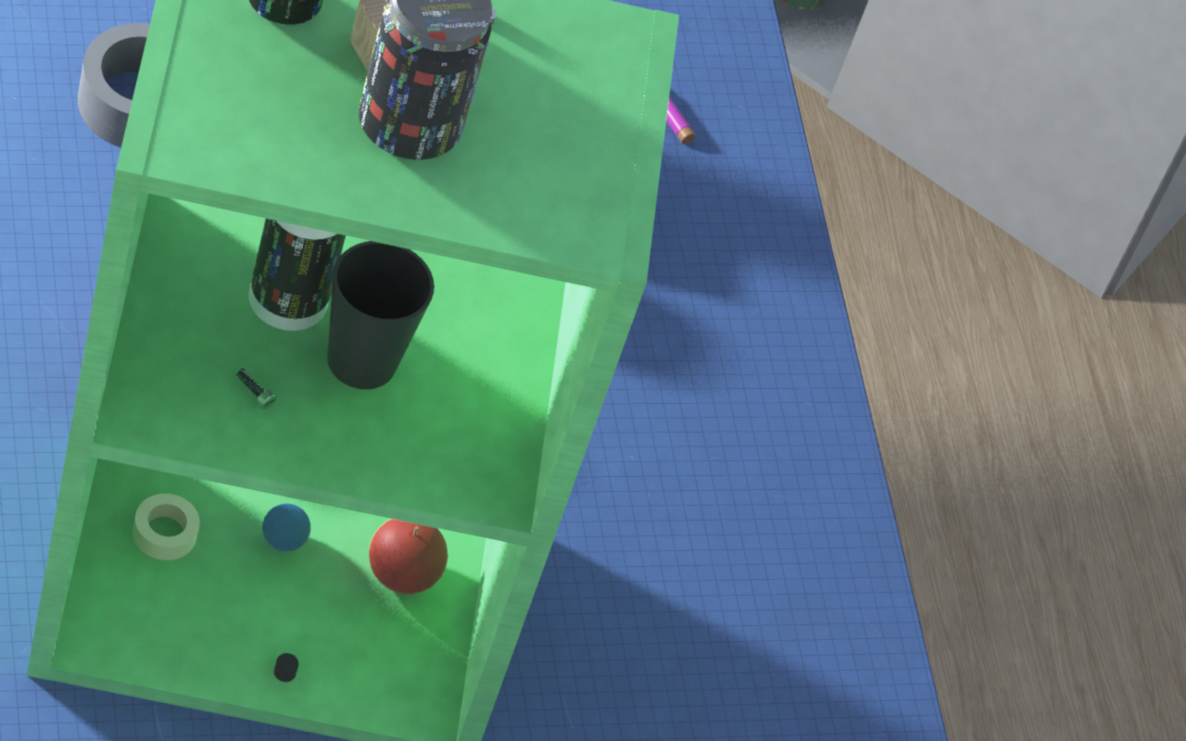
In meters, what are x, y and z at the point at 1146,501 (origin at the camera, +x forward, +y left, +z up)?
(4.643, -0.656, -0.155)

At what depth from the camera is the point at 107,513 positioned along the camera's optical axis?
3.20m

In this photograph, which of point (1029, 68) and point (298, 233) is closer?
point (298, 233)

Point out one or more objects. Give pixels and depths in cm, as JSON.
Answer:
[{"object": "cap", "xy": [285, 667], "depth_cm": 313.3}, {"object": "ball", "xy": [286, 527], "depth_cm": 318.7}]

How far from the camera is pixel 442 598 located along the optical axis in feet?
10.57

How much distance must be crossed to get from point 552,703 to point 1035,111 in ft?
5.54

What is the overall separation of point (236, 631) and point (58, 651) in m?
0.14

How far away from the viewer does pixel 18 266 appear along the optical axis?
3353mm

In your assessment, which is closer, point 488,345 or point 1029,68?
point 488,345

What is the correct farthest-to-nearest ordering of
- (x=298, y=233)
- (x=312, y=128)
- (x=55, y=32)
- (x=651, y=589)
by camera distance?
(x=55, y=32), (x=651, y=589), (x=298, y=233), (x=312, y=128)

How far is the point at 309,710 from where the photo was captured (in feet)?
10.27

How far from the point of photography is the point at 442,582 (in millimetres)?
3231

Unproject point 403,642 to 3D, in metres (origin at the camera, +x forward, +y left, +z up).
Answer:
(3.188, 0.154, -0.221)

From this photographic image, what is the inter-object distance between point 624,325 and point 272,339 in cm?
37.2

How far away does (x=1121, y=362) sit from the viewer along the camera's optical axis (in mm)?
4762

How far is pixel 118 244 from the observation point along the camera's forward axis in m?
2.67

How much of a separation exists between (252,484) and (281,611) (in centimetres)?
32.2

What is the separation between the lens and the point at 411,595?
3.22m
